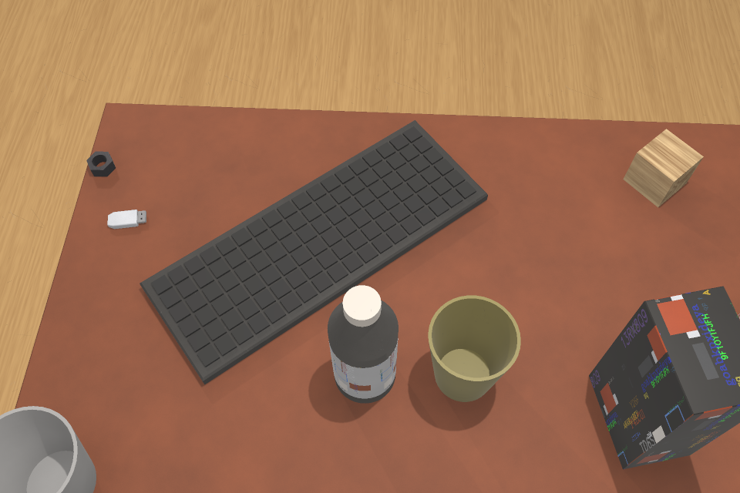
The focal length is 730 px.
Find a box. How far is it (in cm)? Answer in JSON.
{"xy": [671, 377], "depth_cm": 53.6}
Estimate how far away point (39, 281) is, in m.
1.445
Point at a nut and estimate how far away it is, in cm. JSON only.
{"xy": [100, 159], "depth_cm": 83.2}
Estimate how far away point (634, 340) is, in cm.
58.8
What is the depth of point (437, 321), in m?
0.643
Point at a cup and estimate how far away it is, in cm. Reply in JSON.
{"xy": [472, 346], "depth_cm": 70.9}
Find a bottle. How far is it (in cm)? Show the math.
Pixel: (363, 345)
Opposite edges: (329, 344), (397, 344)
Size in pixels = 397 − 329 = 68 px
Actual size ≈ 5.6 cm
Distance = focal length × actual size / size in pixels = 730 × 5.6 / 68 = 60.1 cm
